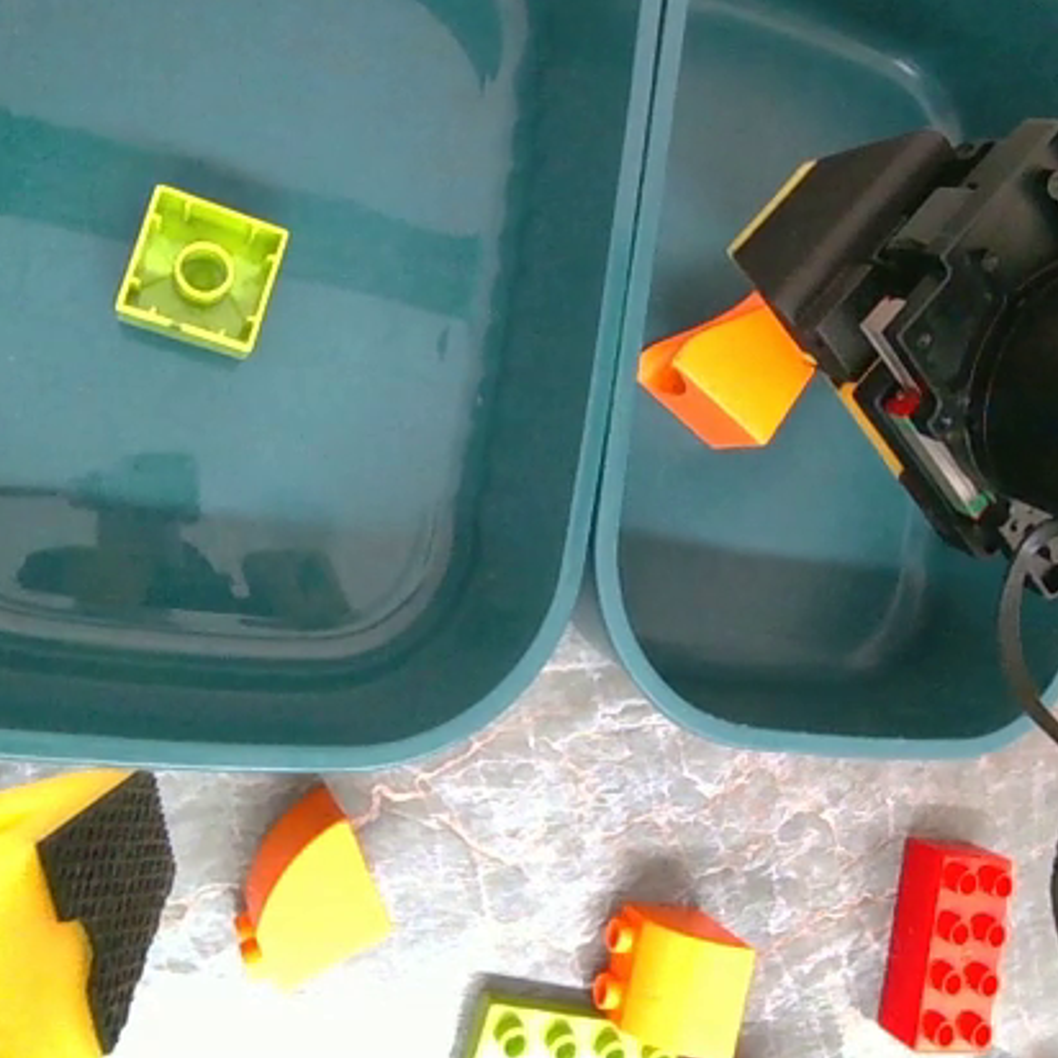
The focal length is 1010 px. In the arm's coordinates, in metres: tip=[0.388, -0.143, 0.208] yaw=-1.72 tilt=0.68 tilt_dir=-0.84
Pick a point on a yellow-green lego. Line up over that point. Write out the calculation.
Yellow-green lego: pixel (204, 265)
Going straight down, the gripper lands at: (287, 622)
Error right in the image ≈ -0.022 m
Error up in the image ≈ 0.090 m
Image right, in the arm's axes = (cos(yaw), sin(yaw)) = (cos(-1.72), sin(-1.72)) = (-0.149, -0.989)
Image up, in the arm's axes = (-sin(yaw), cos(yaw)) = (0.989, -0.149)
Move = error right × image right + error up × image up = -0.022 × (-0.149, -0.989) + 0.090 × (0.989, -0.149) = (0.092, 0.008) m
Target = tip + move = (0.388, -0.143) + (0.092, 0.008) = (0.480, -0.135) m
Length of the move = √(0.092² + 0.008²) = 0.092 m
Lined up already (within 0.02 m)? 0.092 ≥ 0.02, so no
